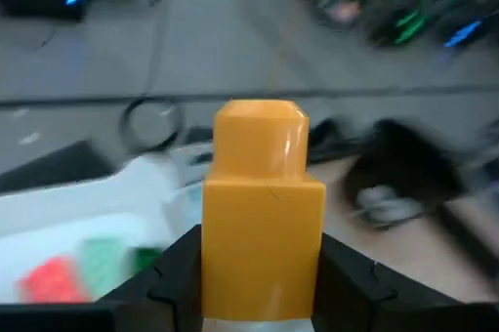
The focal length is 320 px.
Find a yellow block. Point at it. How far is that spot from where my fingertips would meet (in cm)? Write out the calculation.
Where the fingertips would meet: pixel (248, 234), depth ≈ 11.0 cm
Yellow block: pixel (263, 195), depth ≈ 8.0 cm
Forward = object depth - fingertip depth = 8.0 - 11.0 = -3.0 cm
Right of the fingertips ≈ 0.1 cm
Down from the fingertips ≈ -1.5 cm
Total distance = √(forward² + right² + down²) = √((-3.0)² + 0.1² + (-1.5)²) = 3.4 cm
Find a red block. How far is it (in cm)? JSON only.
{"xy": [51, 286], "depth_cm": 24.0}
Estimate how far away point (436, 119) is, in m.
2.923
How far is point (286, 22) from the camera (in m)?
3.241
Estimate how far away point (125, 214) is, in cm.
32.5
